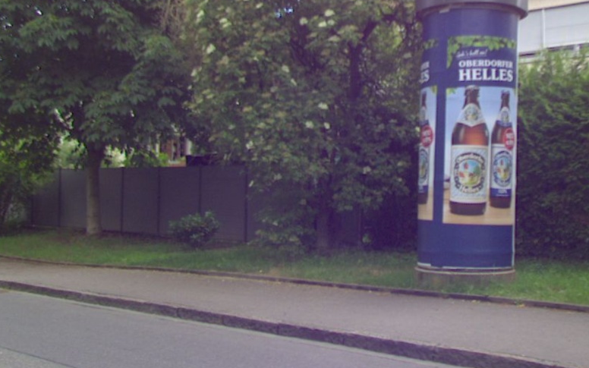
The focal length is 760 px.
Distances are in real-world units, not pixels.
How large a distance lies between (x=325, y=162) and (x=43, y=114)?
8.99m

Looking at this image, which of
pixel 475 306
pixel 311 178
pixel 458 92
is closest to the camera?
pixel 475 306

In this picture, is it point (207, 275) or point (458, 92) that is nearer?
point (458, 92)

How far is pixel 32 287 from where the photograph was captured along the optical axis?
1298 cm

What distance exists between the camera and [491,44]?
10178mm

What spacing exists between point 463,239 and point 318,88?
3.84 metres

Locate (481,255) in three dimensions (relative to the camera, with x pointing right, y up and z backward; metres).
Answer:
(2.54, -0.94, -10.09)

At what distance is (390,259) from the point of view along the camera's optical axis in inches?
523

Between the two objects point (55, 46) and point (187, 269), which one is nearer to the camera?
point (187, 269)

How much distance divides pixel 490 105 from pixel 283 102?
12.6 feet

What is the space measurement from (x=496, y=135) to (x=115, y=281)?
23.3 feet

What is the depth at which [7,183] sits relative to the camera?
78.2 feet

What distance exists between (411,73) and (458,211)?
10.1 feet

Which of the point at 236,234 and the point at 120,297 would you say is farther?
the point at 236,234

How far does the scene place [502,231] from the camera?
10215mm

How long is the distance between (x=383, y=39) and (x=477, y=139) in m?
4.63

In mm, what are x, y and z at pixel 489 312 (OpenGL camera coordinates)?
(2350, -1506, -8930)

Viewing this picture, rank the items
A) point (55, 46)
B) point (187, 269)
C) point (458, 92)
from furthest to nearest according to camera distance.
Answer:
point (55, 46)
point (187, 269)
point (458, 92)

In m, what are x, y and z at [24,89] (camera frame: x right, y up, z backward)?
(-6.18, 2.12, -17.95)

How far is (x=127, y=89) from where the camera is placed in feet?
53.1

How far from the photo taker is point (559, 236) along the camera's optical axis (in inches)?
495

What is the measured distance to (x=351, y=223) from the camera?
53.6ft

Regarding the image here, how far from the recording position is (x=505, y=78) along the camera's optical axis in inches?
402
